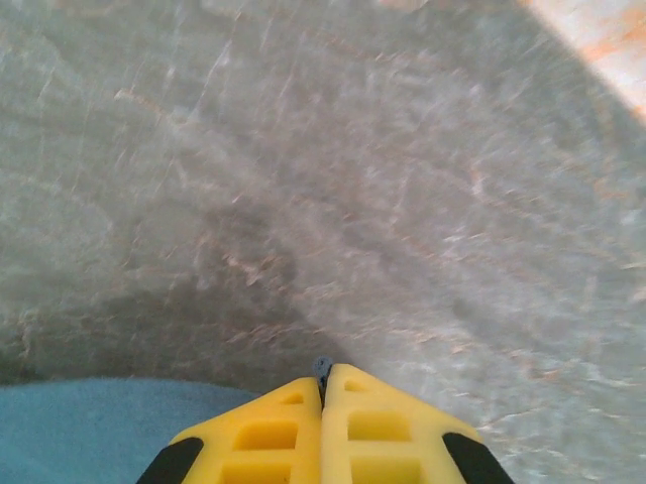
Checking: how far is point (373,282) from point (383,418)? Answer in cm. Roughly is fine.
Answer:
15 cm
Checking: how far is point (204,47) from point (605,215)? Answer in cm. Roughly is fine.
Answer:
25 cm
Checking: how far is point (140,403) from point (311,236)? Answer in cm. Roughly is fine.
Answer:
12 cm
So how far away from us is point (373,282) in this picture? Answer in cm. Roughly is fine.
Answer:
22 cm
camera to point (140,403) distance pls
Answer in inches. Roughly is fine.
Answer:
8 in
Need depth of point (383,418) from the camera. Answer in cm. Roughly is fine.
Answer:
7 cm
